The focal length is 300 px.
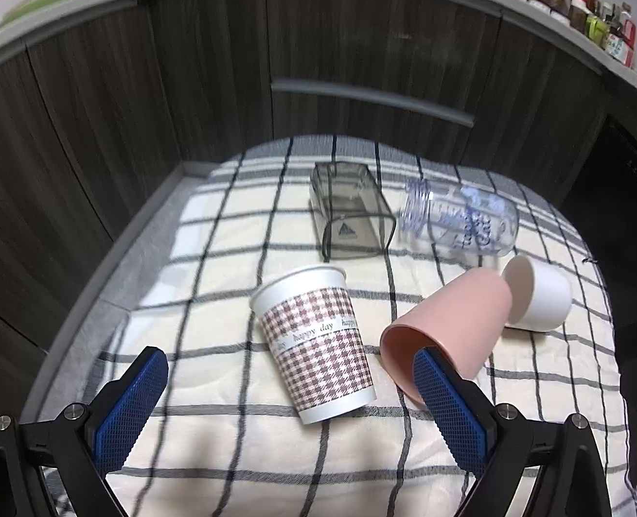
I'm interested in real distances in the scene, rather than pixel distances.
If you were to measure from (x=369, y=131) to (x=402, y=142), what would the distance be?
102mm

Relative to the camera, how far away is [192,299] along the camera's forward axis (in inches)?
9.59

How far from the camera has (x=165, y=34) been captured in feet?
2.025

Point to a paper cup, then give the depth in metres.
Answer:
[318, 343], 0.170 metres

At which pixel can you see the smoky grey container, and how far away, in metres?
(347, 212), 0.246 metres

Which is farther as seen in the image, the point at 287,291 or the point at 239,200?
the point at 239,200

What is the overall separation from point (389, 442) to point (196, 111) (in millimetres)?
1006

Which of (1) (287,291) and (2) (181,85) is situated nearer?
(1) (287,291)

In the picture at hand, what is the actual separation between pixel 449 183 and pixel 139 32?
900mm

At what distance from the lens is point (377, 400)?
20.3 centimetres

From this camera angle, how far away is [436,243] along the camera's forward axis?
28.3 centimetres

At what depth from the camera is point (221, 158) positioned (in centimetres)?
98.1

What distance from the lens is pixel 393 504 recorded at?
15.1 centimetres

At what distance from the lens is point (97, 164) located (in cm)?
60.4

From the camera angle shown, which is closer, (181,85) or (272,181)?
(272,181)

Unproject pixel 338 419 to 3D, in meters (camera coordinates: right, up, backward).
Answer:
(0.016, -0.115, -0.192)

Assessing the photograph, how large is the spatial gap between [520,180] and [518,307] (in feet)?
2.556

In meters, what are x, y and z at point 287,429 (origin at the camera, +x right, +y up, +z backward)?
(-0.019, -0.120, -0.184)

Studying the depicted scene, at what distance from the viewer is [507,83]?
56.7cm

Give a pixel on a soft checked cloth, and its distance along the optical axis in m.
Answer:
(245,469), 0.162 m
